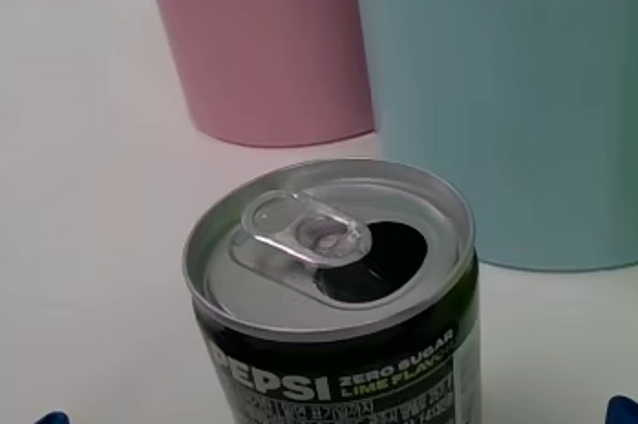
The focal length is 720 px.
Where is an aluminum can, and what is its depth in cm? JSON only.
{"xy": [344, 402], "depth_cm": 11.6}
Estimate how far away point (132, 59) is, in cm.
52.6
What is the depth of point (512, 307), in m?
0.257
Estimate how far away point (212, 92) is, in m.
0.370
